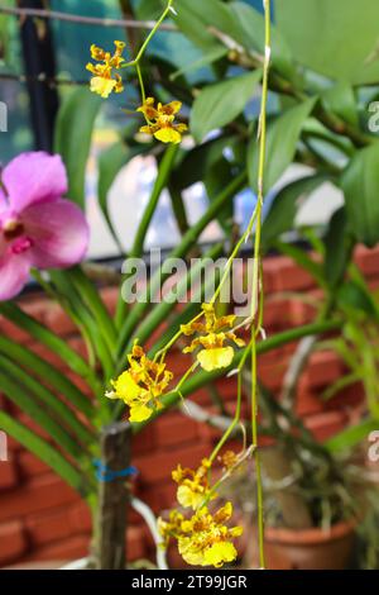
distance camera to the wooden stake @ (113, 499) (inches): 34
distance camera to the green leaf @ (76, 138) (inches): 35
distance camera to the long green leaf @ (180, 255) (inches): 34
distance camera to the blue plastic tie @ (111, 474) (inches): 33
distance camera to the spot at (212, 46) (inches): 34
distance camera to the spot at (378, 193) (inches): 33
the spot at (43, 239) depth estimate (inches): 31
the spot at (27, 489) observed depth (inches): 52
